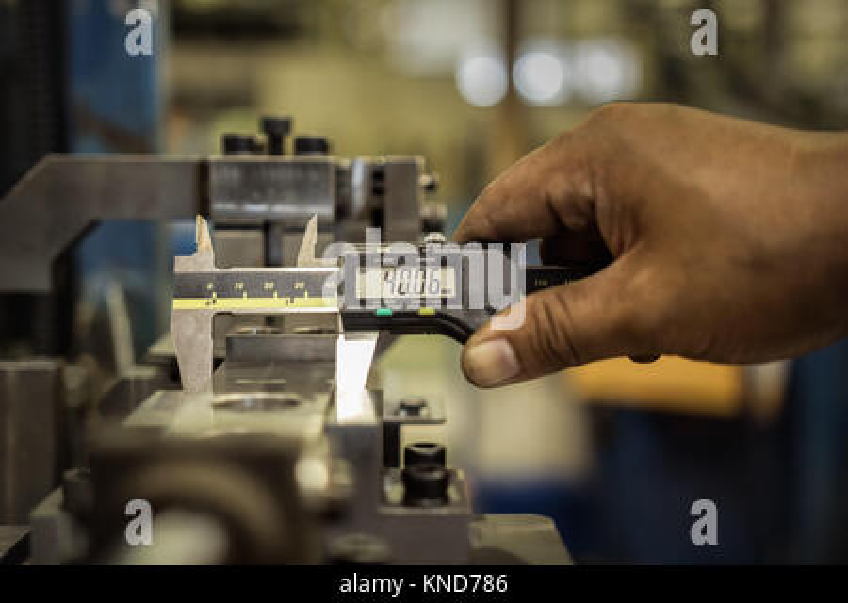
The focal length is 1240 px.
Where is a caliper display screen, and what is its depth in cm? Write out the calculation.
Location: (406, 281)
Opposite edges: (357, 283), (455, 281)
Span in the image = √((455 − 357)² + (283 − 281)²) = 98 px
Physical span ≈ 3.3 cm
Depth = focal length × physical span / span in the image = 1240 × 3.3 / 98 = 41.8 cm
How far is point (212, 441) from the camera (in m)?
0.35
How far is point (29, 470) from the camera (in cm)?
47.4
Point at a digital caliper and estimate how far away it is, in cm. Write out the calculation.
Location: (357, 289)
Opposite edges: (176, 300), (594, 270)
Span in the image = √((594 − 176)² + (300 − 270)²) = 419 px
Physical span ≈ 14.1 cm
Depth = focal length × physical span / span in the image = 1240 × 14.1 / 419 = 41.7 cm
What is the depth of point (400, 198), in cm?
51.5
